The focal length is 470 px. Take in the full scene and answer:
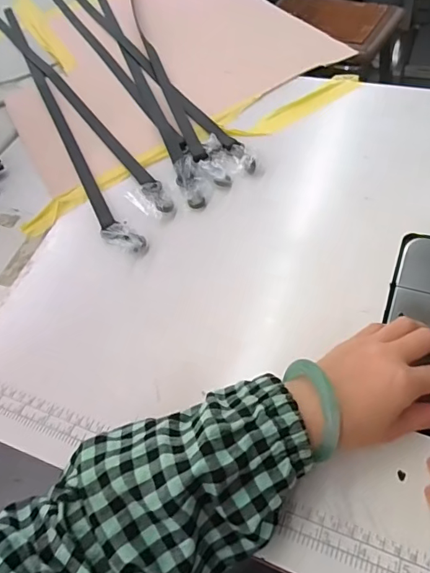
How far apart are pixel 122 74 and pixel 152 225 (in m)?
0.298

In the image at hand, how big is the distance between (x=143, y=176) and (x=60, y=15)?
1.694 ft

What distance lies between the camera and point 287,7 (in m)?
1.091

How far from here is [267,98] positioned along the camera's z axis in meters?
0.578

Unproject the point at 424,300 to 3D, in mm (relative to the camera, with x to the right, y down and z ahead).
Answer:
(180, 11, 391)

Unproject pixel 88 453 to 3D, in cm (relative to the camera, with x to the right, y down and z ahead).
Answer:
(-8.2, 10.8, 32.1)

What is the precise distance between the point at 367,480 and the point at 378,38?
1033mm

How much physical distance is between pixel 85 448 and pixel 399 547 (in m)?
0.213

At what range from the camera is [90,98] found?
0.637 m

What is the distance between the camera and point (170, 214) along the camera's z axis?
49.6 cm

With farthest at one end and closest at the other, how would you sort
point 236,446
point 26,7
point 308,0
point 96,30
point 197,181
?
point 308,0, point 26,7, point 96,30, point 197,181, point 236,446

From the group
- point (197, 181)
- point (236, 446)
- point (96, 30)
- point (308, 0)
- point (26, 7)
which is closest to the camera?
point (236, 446)

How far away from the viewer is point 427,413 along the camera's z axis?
326 millimetres

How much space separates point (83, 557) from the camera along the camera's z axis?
0.291 meters

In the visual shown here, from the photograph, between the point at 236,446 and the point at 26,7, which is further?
the point at 26,7

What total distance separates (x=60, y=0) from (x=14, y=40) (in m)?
0.136

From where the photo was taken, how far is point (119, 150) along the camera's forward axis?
0.566 meters

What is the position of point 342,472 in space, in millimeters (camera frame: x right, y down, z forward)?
(91, 131, 333)

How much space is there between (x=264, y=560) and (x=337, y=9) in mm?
1179

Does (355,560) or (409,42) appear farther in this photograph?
(409,42)

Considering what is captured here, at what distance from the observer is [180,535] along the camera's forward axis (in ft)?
0.948

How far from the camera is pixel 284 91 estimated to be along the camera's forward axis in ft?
1.891

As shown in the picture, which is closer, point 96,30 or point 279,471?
point 279,471
